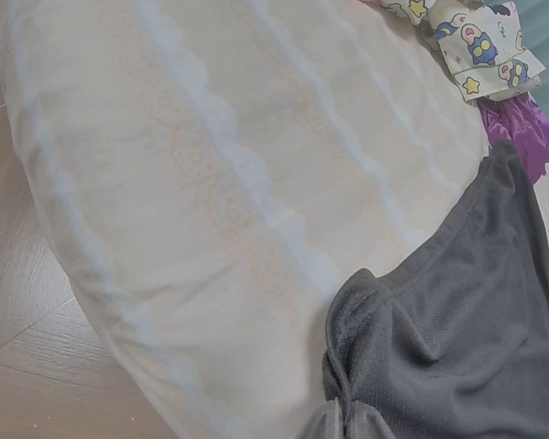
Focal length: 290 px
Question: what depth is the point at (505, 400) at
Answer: About 16.3 centimeters

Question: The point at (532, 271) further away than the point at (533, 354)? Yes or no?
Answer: Yes

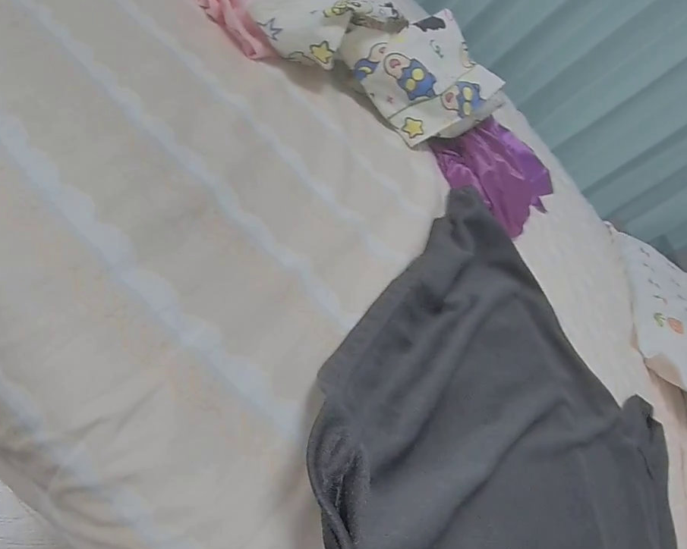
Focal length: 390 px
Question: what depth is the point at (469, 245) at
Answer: About 33.6 centimeters

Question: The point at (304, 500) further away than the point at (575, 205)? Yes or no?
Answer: No

